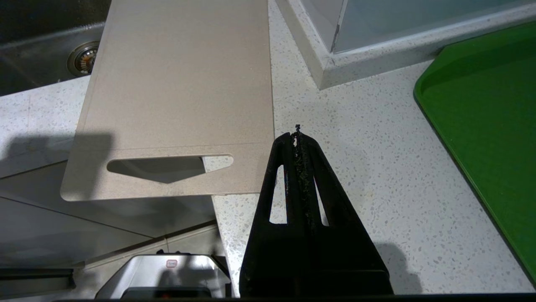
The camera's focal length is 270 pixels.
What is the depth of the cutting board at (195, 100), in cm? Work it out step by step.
Physical size ≈ 25.2 cm
Opposite edges: (84, 100), (271, 100)
Size in pixels = 271 - 84 = 187 px
Distance from the camera = focal length * physical size / size in pixels = 270 * 25.2 / 187 = 36.4 cm
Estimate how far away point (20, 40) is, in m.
0.693
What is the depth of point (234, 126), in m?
0.338
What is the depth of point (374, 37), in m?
0.321
